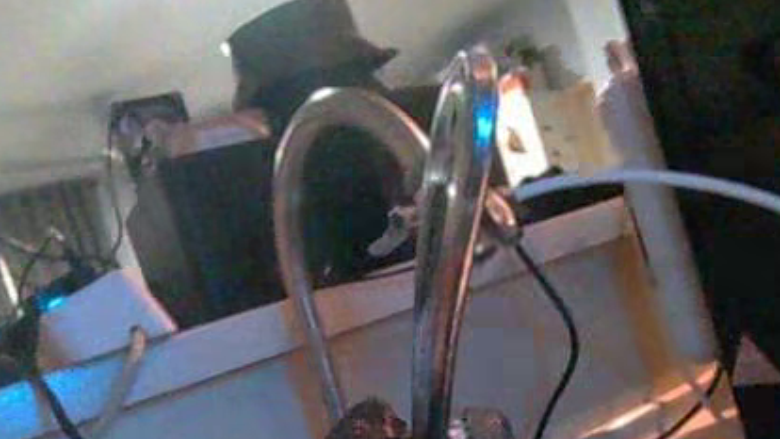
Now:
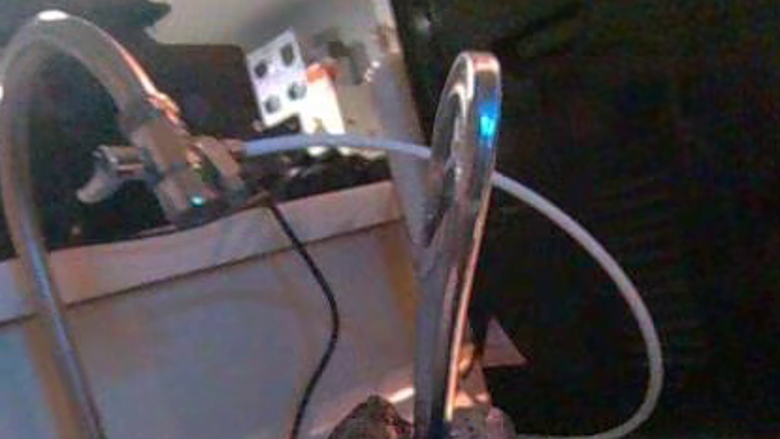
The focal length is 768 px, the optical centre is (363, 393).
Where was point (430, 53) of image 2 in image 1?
[669, 68]
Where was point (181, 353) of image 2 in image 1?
hidden
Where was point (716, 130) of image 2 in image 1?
out of view
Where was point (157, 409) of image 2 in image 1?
hidden
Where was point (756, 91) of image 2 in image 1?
out of view
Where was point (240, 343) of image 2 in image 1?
[479, 367]
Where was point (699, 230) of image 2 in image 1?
out of view
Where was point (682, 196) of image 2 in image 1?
out of view
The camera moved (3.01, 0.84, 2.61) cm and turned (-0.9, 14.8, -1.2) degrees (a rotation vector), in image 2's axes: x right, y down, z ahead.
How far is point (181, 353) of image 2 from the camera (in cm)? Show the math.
Same point in image 1: hidden, so can't triangulate
Depth by eye ≈ 58.8 cm
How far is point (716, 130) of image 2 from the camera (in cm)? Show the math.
Same point in image 1: out of view, so can't triangulate
Depth by eye ≈ 44.8 cm
